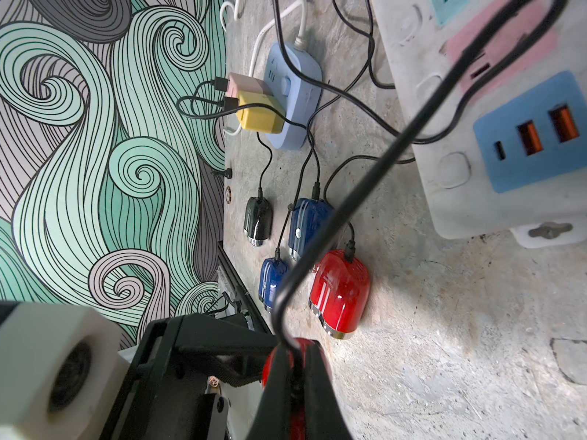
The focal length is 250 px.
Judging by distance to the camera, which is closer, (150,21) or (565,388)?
(565,388)

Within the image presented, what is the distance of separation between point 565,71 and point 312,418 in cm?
13.9

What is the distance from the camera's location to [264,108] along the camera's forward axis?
257 mm

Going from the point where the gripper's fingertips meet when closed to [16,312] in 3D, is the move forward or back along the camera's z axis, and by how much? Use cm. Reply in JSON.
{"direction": "back", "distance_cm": 2.4}

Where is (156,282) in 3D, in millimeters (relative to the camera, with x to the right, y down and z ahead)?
(-370, 156, 669)

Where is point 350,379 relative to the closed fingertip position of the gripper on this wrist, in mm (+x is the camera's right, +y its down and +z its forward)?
(55, 95, 145)

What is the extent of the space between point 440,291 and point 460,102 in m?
0.106

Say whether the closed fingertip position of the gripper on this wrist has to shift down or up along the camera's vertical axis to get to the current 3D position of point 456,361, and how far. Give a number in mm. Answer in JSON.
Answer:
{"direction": "down", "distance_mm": 33}

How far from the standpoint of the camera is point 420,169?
138 mm

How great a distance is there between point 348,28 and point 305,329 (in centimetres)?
30.6

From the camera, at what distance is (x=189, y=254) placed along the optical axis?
2.257 ft

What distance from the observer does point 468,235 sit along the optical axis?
12.2 centimetres

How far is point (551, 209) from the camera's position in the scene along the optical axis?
9.6 cm

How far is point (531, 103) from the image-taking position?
0.098m

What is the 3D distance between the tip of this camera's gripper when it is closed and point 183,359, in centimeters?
8.2

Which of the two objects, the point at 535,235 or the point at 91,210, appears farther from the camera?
the point at 91,210

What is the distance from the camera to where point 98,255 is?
58.7 centimetres

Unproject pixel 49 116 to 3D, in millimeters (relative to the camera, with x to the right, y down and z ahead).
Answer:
(-471, -186, 477)

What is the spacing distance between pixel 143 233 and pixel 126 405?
586 millimetres

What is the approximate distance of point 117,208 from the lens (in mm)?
577

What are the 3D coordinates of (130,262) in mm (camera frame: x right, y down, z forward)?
(-410, 99, 624)

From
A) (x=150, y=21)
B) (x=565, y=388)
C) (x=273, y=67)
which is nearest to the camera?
(x=565, y=388)

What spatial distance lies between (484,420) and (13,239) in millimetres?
773

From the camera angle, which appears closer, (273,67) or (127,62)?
(273,67)

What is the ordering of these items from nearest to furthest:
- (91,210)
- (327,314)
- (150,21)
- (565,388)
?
(565,388)
(327,314)
(150,21)
(91,210)

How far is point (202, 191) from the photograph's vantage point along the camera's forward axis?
0.655 m

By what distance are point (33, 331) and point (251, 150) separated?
39.7 centimetres
